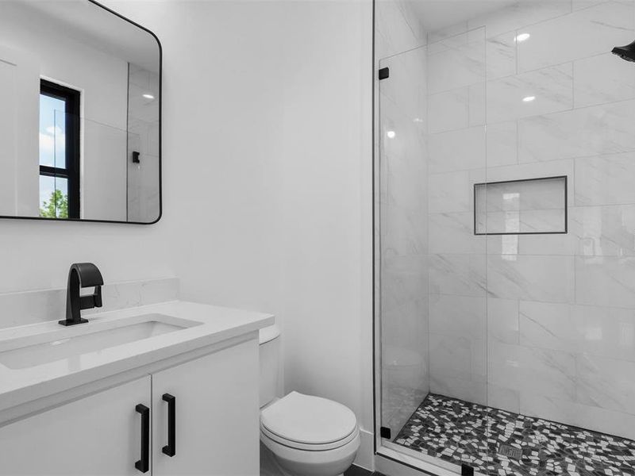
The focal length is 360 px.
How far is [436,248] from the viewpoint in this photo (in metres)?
1.94

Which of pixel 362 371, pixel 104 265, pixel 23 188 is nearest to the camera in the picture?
pixel 23 188

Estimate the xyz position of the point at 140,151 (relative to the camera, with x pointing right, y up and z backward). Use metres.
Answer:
(-0.69, 0.34, -1.43)

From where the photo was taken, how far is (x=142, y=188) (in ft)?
4.69

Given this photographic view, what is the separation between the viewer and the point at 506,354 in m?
2.10

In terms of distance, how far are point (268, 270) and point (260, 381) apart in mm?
611

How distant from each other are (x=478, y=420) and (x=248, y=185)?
1781 millimetres

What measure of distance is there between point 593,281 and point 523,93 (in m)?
1.13

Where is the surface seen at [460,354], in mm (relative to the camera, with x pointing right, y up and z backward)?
(751, -609, -1872)

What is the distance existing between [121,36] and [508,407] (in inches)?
104

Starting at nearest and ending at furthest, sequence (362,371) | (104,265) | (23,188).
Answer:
(23,188) < (104,265) < (362,371)

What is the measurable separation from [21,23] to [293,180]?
4.19 feet

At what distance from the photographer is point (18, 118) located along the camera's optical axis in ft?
3.64

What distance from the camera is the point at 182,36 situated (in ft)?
5.27

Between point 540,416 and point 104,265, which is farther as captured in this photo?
point 540,416

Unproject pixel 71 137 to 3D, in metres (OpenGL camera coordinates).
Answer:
(-0.82, 0.33, -1.22)

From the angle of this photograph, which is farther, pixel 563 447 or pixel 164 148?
pixel 563 447

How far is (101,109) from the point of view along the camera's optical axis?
1.31m

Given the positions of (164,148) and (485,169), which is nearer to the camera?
(164,148)

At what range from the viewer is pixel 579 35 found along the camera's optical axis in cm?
191

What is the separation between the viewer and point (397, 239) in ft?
6.34

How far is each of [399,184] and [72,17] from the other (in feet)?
5.01

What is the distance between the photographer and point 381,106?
1.89 metres
